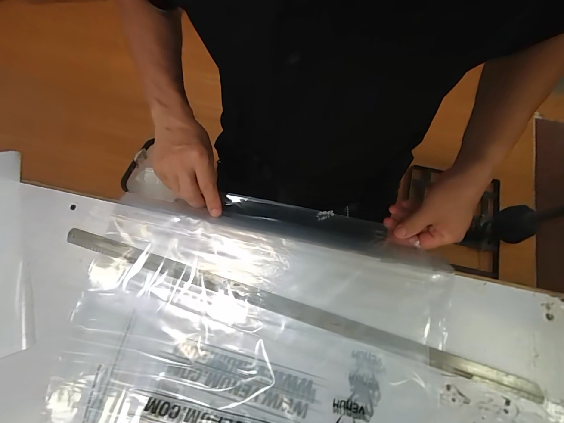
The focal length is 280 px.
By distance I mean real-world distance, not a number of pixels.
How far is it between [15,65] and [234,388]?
235.7 cm

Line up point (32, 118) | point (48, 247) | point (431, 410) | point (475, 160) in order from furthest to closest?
1. point (32, 118)
2. point (48, 247)
3. point (475, 160)
4. point (431, 410)

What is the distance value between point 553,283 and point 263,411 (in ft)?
4.24

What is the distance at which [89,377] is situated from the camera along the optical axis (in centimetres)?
32.3

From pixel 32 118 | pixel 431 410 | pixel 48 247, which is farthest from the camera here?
pixel 32 118

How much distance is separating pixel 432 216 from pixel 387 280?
105mm

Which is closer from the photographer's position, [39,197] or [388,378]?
[388,378]

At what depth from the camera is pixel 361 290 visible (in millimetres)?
346

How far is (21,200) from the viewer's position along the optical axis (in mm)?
400

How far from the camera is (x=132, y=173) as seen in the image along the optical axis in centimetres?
92.3

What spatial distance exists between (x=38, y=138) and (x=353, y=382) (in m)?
2.23

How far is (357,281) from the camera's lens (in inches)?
13.75

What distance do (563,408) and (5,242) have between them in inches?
28.12

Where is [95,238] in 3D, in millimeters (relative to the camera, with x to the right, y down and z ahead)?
(-253, 37, 375)

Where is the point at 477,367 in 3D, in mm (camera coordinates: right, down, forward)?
(226, 180, 319)

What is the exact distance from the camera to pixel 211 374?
1.079 feet

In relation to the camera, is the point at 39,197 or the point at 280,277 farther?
the point at 39,197

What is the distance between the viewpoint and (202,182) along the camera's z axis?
1.176ft

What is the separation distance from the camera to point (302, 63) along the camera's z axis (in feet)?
1.49

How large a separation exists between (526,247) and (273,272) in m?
1.04

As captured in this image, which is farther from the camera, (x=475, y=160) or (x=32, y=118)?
(x=32, y=118)

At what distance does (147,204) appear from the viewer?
0.94m

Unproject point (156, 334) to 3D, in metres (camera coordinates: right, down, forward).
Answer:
(-0.156, 0.153, 0.341)
